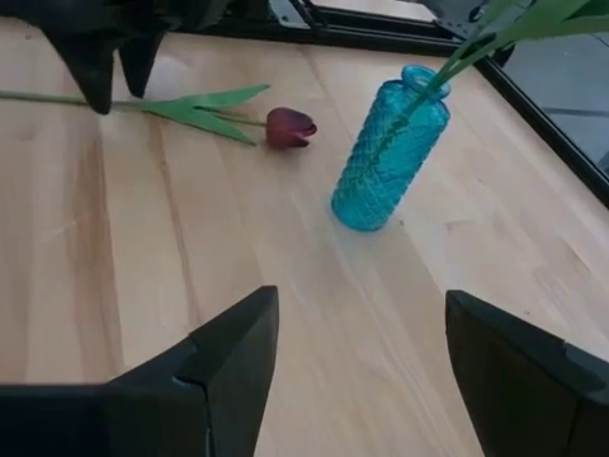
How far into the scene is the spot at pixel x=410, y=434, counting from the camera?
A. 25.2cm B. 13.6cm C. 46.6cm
A
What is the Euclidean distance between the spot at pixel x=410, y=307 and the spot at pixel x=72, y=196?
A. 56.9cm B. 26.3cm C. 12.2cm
B
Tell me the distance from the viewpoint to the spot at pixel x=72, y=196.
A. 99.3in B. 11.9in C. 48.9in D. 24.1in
B
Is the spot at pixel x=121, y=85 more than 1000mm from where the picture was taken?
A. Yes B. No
B
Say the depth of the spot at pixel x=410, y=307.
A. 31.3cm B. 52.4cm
A
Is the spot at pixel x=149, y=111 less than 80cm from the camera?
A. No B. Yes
B
